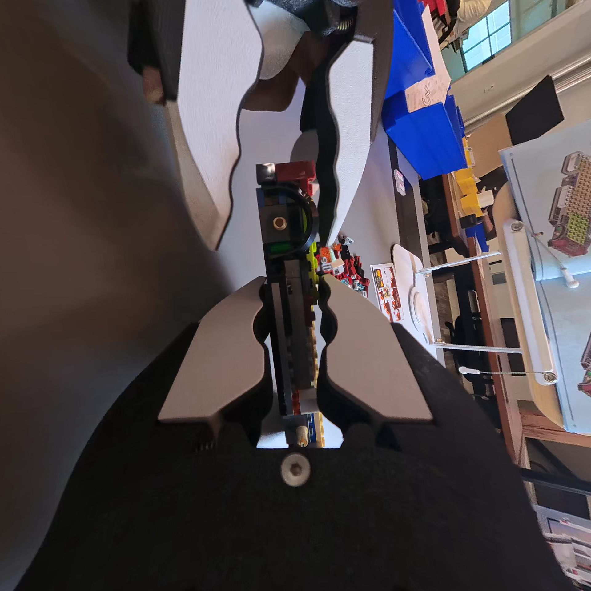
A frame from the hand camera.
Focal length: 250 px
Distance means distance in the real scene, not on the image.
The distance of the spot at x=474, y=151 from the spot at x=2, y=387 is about 93.1 inches.
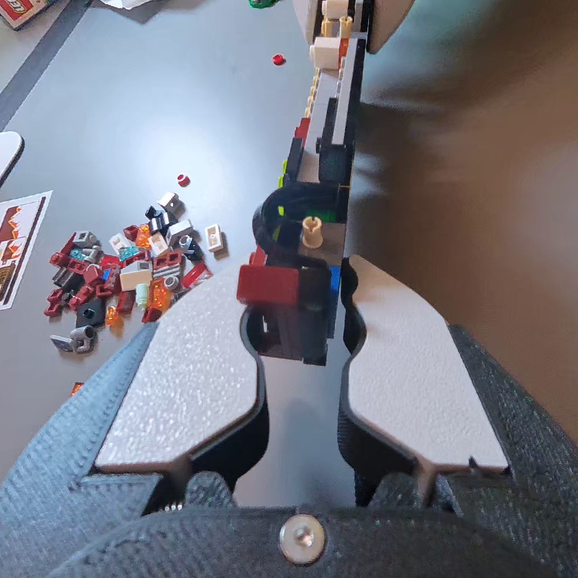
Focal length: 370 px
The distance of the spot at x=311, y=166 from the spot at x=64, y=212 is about 8.9 inches.
